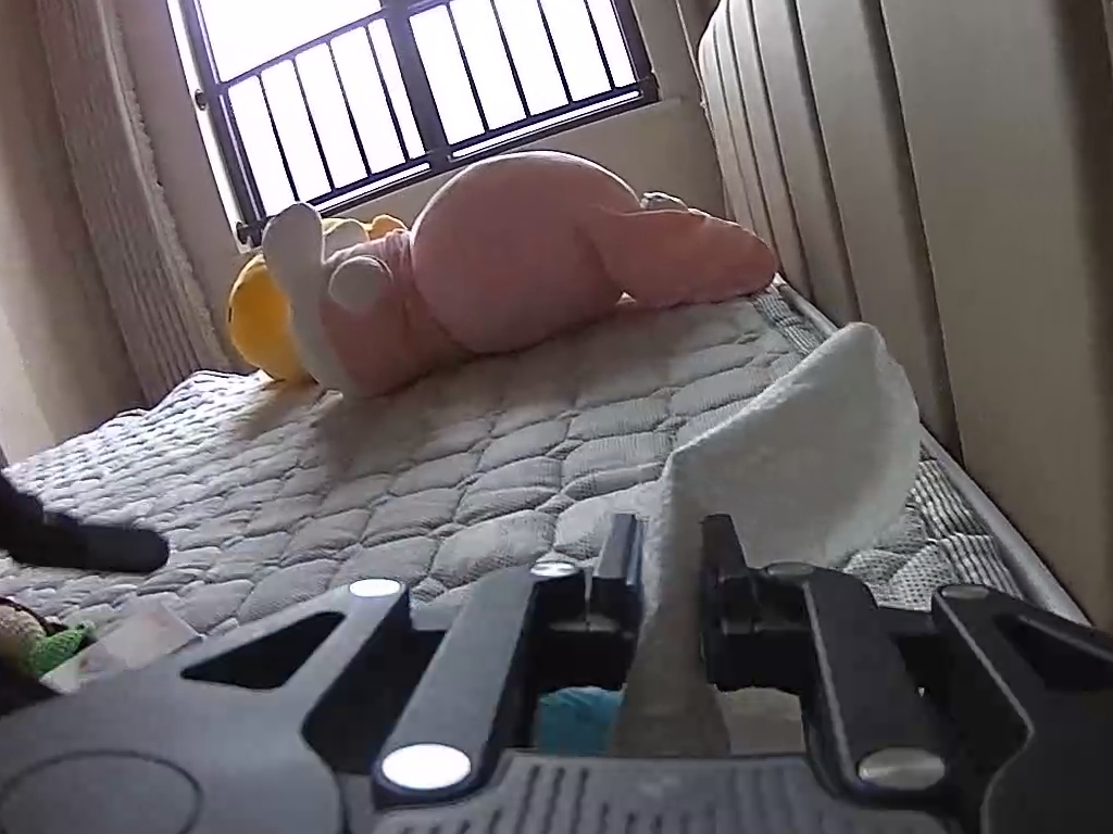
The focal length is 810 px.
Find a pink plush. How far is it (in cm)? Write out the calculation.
Position in the image: (532, 245)
Edges: (492, 158), (542, 340)
Size in pixels = √((542 − 492)² + (340 − 158)²) = 189 px
Real size ≈ 18.8 cm
Distance = focal length × real size ÷ size in pixels = 810 × 18.8 ÷ 189 = 80.6 cm
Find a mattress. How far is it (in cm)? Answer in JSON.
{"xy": [441, 476], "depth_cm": 54.0}
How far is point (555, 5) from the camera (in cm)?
216.6
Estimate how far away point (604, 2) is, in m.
2.17
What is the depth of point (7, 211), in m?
1.78
